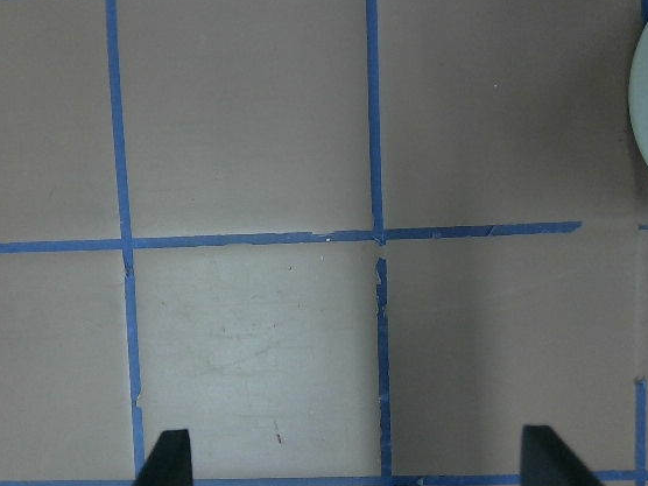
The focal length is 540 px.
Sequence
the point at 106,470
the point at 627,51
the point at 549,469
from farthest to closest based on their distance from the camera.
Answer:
the point at 106,470 → the point at 627,51 → the point at 549,469

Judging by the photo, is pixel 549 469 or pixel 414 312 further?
pixel 414 312

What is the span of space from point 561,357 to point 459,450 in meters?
0.130

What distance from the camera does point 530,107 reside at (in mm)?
493

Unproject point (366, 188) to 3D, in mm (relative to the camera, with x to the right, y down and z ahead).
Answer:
(39, -51, 501)

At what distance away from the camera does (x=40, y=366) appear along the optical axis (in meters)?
0.519

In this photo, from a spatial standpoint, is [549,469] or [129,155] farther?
[129,155]

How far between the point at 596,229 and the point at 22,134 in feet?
1.771

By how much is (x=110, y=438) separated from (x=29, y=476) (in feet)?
0.304

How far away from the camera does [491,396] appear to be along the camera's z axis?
1.687ft

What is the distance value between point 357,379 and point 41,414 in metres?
0.312

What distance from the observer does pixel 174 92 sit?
0.497 m

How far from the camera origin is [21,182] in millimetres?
506

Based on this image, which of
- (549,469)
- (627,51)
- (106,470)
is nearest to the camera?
(549,469)

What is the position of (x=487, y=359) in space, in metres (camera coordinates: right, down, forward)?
(0.154, 0.110, 0.511)

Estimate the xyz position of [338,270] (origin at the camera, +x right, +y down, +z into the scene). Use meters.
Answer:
(0.014, 0.026, 0.507)

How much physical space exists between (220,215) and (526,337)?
0.308 meters

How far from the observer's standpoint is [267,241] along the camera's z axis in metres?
0.506

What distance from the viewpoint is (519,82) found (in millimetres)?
492

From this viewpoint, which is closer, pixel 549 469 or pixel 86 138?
pixel 549 469

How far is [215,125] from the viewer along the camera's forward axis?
0.499 meters

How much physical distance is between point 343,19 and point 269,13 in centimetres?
6.7

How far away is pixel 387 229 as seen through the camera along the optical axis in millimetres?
504
